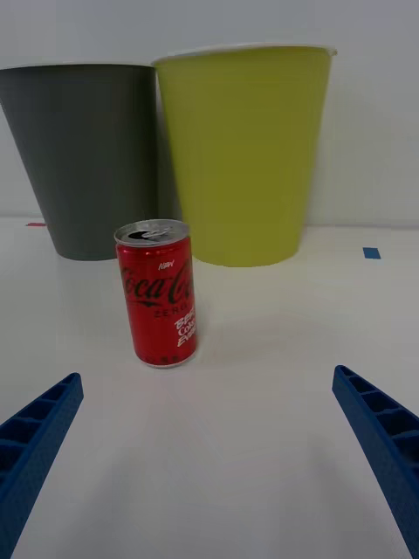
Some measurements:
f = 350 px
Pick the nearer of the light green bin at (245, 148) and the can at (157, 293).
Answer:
The nearer one is the can.
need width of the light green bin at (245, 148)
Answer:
16.5 cm or so.
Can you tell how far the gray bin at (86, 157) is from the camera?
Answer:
It's 39.6 cm away.
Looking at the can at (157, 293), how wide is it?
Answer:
Probably around 4.9 cm.
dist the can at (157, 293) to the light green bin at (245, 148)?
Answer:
About 20.2 cm.
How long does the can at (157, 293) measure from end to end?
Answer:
Around 11.0 cm, longest side.
